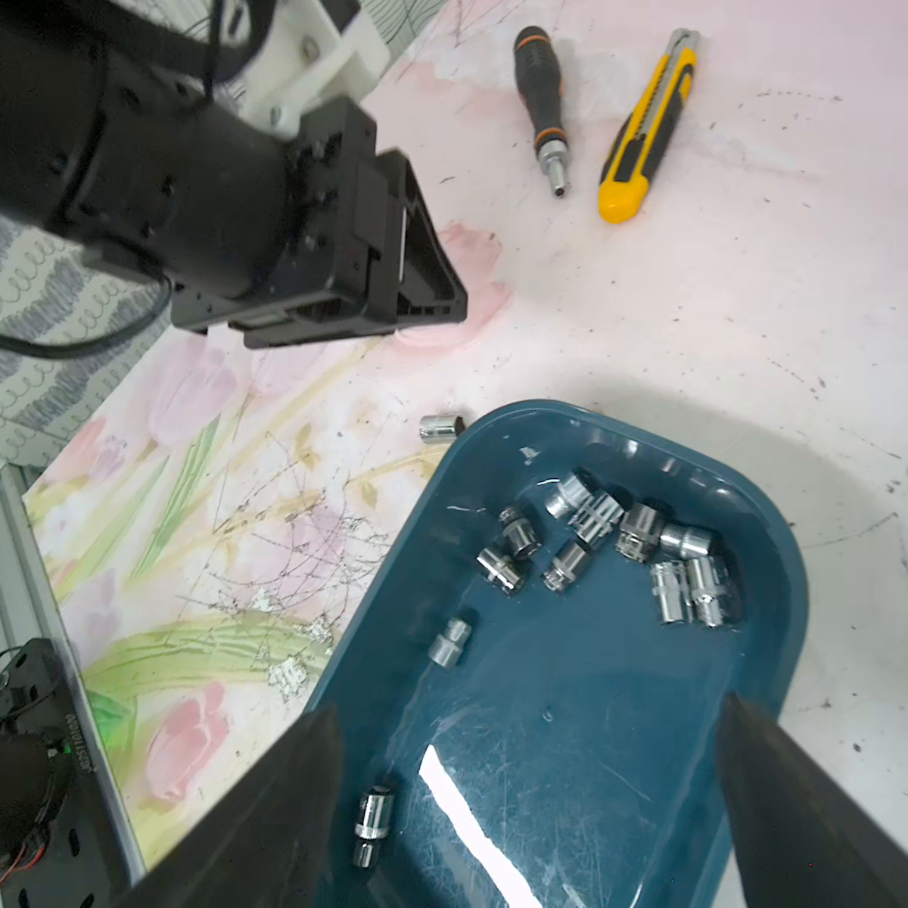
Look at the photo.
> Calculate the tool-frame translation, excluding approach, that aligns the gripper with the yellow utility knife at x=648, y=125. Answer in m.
The gripper should go 0.08 m to the right and 0.12 m up.
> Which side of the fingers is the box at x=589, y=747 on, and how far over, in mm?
Close to 31 mm to the right.
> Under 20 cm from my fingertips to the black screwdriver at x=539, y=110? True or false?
False
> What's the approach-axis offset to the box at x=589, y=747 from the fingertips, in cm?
Approx. 9 cm.
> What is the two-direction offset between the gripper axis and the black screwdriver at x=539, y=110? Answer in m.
To line the gripper up with the black screwdriver at x=539, y=110 in its own frame, it should move 0.01 m to the right and 0.13 m up.
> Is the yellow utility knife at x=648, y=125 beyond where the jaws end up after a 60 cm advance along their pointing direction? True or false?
False
